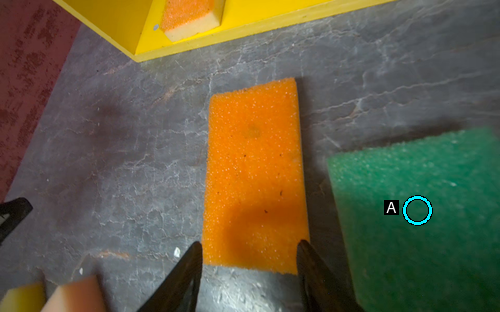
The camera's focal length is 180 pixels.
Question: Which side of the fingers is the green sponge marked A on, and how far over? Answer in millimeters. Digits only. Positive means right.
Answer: 81

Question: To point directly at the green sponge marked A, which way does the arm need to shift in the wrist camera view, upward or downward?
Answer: up

